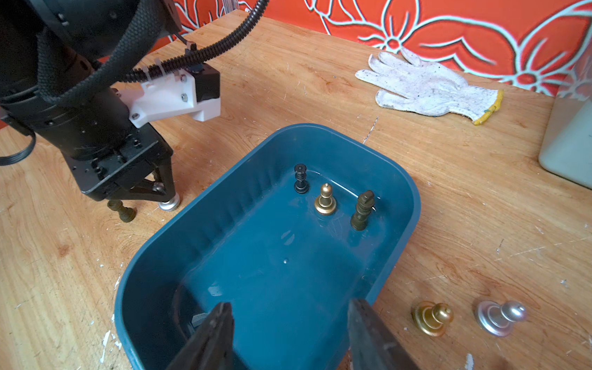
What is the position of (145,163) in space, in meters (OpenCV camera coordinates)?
(-0.123, -0.016, 0.188)

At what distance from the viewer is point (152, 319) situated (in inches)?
7.66

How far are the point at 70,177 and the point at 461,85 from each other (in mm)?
619

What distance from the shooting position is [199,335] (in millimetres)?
74

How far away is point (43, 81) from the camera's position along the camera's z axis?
0.130m

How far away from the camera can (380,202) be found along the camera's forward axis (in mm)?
261

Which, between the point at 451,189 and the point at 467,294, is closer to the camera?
the point at 467,294

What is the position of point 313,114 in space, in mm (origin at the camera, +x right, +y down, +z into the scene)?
(29, -110, 388)

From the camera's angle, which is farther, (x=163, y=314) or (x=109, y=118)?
(x=163, y=314)

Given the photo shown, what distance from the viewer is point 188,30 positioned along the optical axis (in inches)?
26.59

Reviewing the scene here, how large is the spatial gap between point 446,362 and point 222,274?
0.208 meters

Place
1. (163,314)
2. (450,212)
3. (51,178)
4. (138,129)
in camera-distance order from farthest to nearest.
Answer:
(51,178) > (450,212) > (163,314) > (138,129)

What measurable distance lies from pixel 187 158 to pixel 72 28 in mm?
236

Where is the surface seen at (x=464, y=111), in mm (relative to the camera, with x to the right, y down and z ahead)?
(247, -101, 350)

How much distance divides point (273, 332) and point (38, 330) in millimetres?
232

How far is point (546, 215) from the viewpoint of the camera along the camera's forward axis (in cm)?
26.2

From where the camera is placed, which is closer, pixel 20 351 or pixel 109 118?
pixel 109 118

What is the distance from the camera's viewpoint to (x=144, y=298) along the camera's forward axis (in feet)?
0.641

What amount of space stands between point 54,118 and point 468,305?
1.141ft

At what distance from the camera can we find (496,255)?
0.792 feet

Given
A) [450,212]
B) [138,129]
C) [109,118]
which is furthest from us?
[450,212]

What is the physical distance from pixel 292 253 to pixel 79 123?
203 millimetres

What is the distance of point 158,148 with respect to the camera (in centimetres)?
19.1
